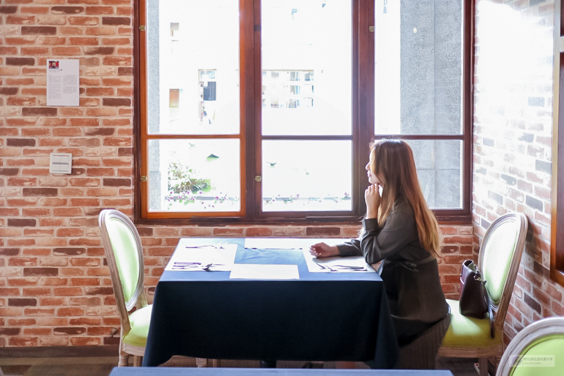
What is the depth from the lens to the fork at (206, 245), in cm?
312.4
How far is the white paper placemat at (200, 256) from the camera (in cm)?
285.0
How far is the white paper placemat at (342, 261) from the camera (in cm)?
277.0
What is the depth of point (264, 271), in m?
2.592
